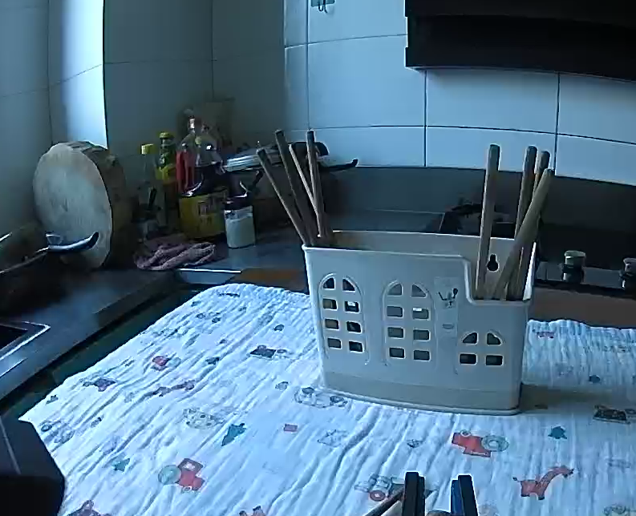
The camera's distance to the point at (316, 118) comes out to 1.346 meters.
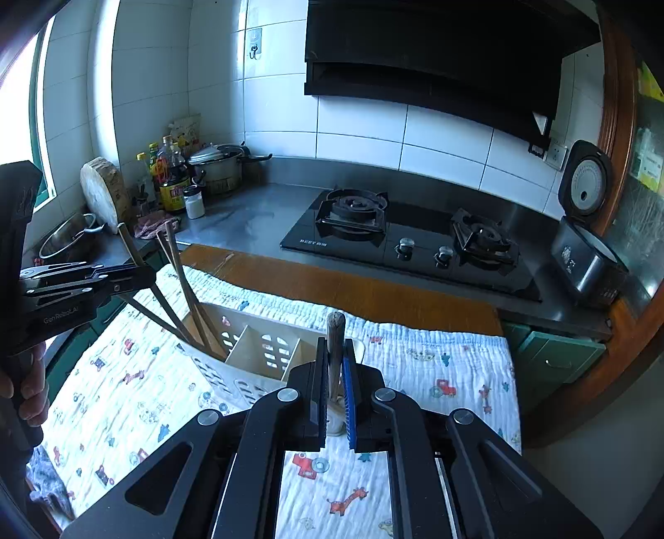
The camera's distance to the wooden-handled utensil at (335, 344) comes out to 0.110 meters.
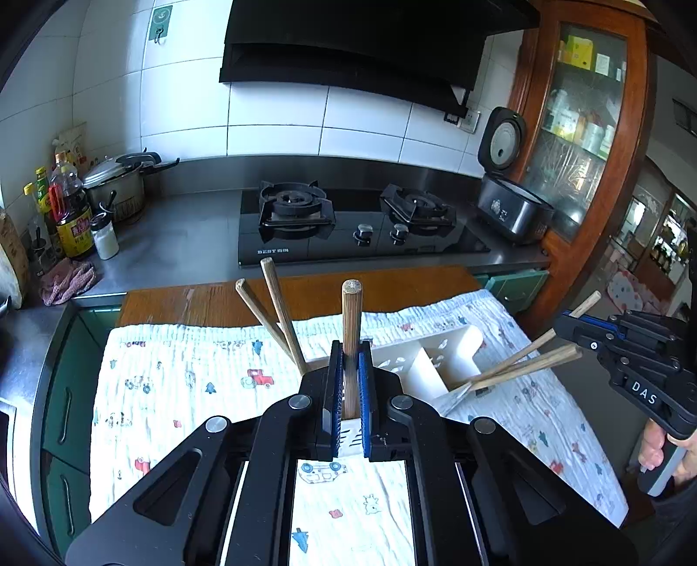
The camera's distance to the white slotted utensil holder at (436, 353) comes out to 0.281 meters.
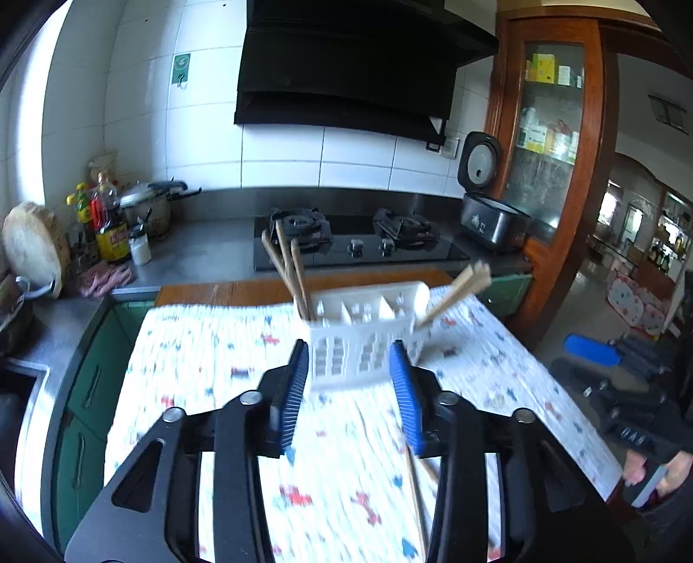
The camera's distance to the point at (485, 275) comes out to 0.276 meters.
